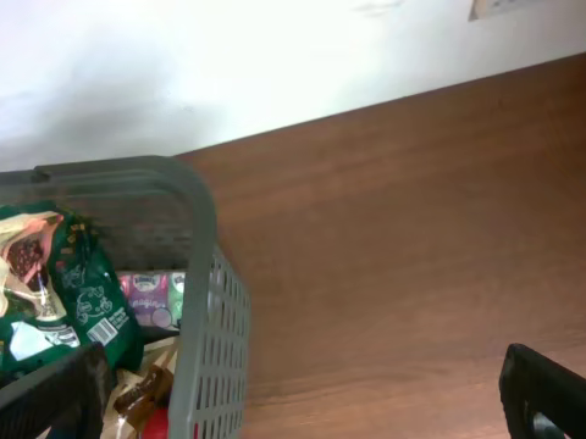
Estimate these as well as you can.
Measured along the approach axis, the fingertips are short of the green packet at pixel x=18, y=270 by 0.264 m.
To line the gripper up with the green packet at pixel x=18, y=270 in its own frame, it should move 0.292 m left and 0.141 m down.
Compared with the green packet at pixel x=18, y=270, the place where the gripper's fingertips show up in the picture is lower.
